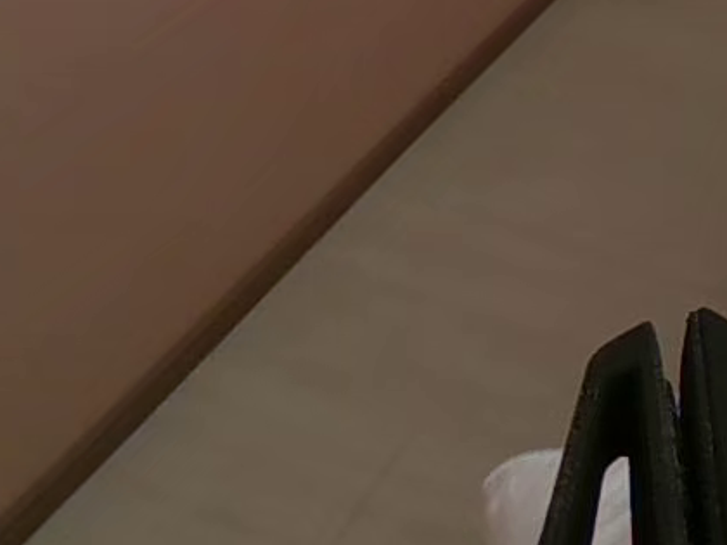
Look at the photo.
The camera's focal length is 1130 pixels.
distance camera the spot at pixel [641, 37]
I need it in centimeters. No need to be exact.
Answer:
Around 190 cm.
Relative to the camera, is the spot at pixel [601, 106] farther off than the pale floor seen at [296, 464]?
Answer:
Yep.
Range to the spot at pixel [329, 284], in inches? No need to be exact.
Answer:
Estimated at 55 in.
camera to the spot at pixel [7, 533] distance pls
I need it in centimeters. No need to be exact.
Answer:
Approximately 108 cm.
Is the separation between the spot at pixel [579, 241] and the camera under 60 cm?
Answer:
Nope.
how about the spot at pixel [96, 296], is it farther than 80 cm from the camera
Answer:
Yep.
